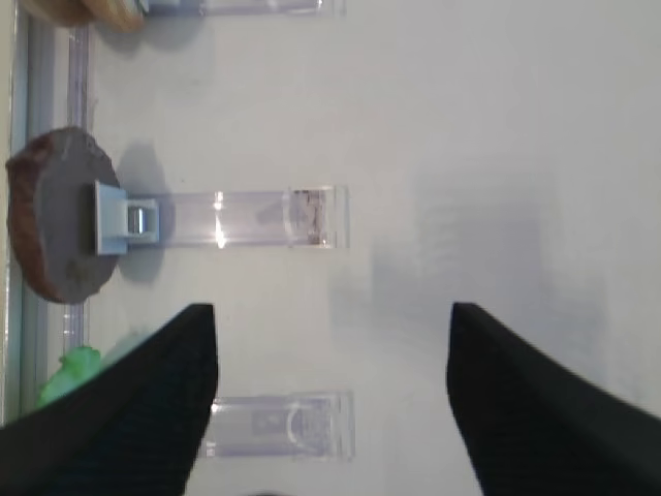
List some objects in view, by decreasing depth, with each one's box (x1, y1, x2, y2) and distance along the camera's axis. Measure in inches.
1. clear plastic strip: [155, 187, 348, 249]; 12.5 in
2. clear plastic strip: [63, 27, 90, 353]; 12.5 in
3. clear plastic strip: [199, 392, 355, 461]; 12.3 in
4. white plastic clip: [95, 181, 159, 255]; 11.0 in
5. green plastic object: [38, 346, 103, 407]; 10.5 in
6. brown stone disc: [6, 127, 119, 304]; 9.4 in

